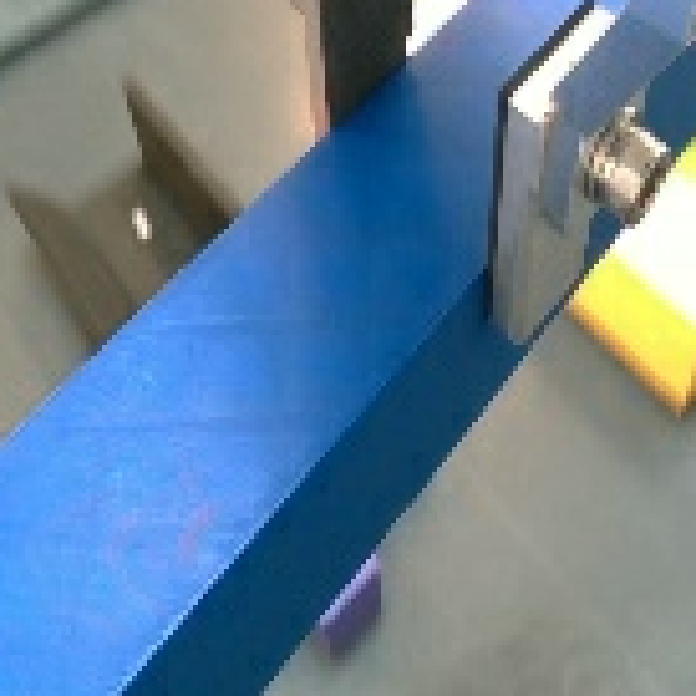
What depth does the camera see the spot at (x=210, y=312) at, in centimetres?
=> 12.4
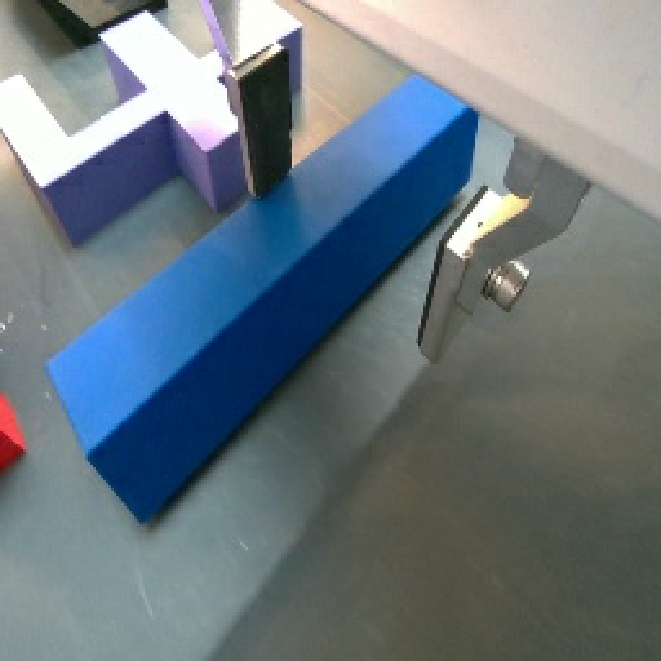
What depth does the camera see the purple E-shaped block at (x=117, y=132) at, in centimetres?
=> 18.9
